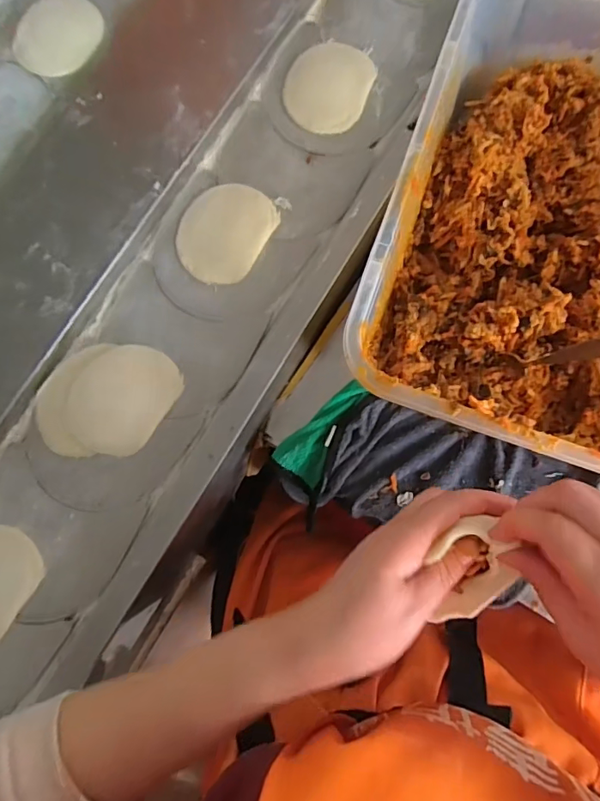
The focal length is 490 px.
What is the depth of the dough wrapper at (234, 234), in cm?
46.8
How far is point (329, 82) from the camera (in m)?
0.49
